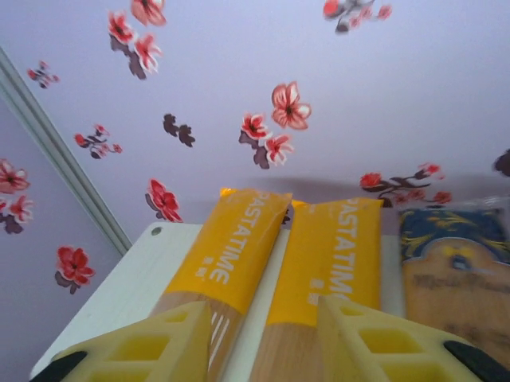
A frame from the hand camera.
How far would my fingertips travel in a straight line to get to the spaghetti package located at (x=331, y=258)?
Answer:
170 mm.
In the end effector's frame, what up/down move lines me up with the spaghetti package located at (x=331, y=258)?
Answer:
Down by 82 mm.
